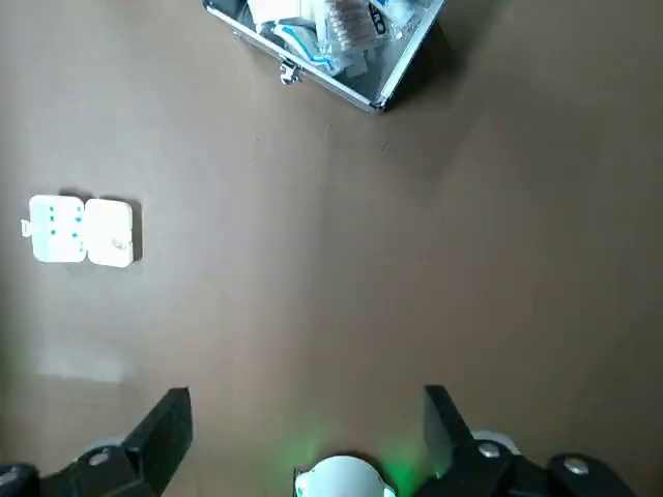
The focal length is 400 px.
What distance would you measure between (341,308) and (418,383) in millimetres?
191

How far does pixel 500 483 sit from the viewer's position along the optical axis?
0.085 m

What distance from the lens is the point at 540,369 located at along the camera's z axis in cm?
66.7

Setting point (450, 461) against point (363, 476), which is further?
point (363, 476)

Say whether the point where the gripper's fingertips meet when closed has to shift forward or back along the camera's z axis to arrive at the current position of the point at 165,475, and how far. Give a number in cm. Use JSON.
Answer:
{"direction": "back", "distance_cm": 3.9}

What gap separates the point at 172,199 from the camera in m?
0.653

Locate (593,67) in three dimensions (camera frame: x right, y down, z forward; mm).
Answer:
(361, -253, 551)

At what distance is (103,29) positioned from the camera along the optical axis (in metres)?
0.599

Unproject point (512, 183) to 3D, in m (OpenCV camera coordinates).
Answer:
(0.269, -0.100, 0.599)

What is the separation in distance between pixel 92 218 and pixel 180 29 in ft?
1.092

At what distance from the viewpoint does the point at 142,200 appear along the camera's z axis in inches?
25.93

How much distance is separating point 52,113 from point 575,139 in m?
0.805

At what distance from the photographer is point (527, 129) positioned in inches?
22.77

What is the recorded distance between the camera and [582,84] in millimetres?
557

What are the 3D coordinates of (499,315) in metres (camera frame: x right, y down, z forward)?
(0.272, 0.106, 0.650)

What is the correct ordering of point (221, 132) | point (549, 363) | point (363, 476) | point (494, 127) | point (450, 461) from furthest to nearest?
point (363, 476), point (549, 363), point (221, 132), point (494, 127), point (450, 461)

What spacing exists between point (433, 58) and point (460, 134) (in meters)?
0.113

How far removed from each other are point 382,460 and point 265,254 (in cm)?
44.1

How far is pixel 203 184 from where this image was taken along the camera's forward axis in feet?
2.109

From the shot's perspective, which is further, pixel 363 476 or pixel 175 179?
pixel 363 476

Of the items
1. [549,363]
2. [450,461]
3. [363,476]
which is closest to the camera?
[450,461]

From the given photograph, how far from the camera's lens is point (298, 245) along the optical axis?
25.72 inches

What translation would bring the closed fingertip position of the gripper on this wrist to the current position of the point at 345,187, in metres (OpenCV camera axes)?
(0.028, -0.151, 0.468)

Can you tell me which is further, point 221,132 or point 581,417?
point 581,417

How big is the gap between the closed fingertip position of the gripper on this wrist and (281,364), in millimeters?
580

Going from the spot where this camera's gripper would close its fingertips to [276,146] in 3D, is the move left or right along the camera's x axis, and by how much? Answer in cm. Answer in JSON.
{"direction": "left", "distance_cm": 7.9}

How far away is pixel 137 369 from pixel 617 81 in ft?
2.967
